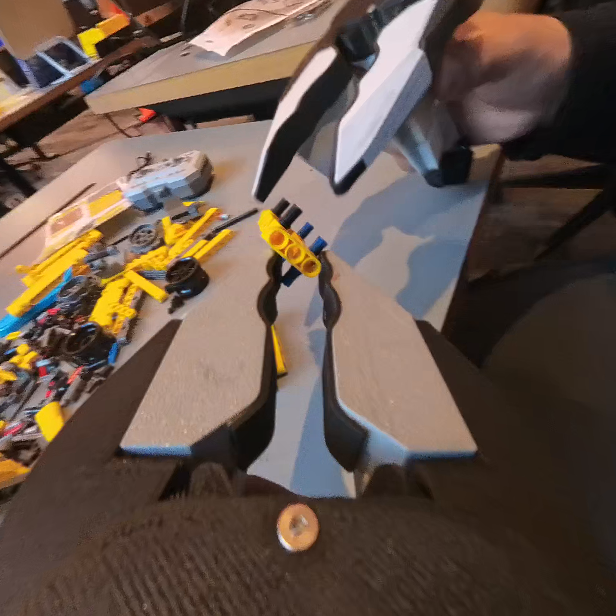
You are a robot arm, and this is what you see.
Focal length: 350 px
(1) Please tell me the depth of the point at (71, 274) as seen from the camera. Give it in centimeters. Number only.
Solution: 34.2
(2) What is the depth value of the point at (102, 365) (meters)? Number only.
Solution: 0.266
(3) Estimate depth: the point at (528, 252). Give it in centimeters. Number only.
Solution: 100.9
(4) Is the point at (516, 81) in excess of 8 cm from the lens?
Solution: Yes.
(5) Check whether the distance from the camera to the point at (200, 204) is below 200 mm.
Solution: No.
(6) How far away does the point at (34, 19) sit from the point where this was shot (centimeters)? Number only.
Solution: 137.9
